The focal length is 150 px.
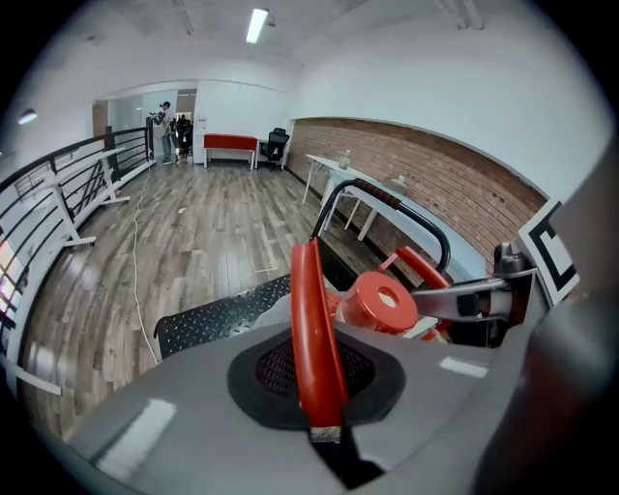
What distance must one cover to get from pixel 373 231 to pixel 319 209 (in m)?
0.91

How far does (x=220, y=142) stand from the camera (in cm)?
232.3

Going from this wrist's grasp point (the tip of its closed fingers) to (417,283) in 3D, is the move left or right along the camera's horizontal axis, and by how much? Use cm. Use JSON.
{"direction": "right", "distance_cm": 104.8}

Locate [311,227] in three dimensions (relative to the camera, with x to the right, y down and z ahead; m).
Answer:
(0.038, -0.236, 1.705)

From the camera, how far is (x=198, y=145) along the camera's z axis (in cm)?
241.9

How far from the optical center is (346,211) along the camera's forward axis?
6.475 ft

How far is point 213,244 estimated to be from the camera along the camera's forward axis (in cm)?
110.7

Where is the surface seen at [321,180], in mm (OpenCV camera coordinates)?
(226, -1185, 2408)

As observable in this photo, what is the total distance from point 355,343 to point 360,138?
7.243ft

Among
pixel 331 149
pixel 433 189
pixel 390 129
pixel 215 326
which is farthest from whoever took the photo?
pixel 331 149

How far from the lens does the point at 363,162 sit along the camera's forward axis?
1.61 m

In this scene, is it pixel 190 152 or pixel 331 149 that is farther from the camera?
pixel 190 152

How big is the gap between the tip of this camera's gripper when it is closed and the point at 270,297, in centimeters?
69.7

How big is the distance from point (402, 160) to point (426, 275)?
1609 millimetres

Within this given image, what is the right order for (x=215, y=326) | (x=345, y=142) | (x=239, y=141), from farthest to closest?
(x=239, y=141), (x=345, y=142), (x=215, y=326)

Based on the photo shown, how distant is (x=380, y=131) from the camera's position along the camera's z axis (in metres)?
1.31

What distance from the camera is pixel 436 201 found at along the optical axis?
0.98 m

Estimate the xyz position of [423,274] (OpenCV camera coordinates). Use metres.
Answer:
(0.130, 0.030, 0.139)

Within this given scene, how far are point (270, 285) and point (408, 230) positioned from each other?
2.535 ft

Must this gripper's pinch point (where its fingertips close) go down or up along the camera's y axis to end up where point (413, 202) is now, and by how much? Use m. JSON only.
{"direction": "up", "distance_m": 0.458}

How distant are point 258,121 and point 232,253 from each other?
11.860 feet

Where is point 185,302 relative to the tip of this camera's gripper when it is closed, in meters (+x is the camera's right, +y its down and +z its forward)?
(-0.761, 0.281, 0.587)

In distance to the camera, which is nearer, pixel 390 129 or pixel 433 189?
pixel 433 189

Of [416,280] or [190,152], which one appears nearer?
[416,280]

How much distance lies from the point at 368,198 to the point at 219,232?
1267 mm

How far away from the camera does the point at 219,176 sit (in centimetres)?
229.0

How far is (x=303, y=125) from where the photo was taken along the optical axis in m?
2.74
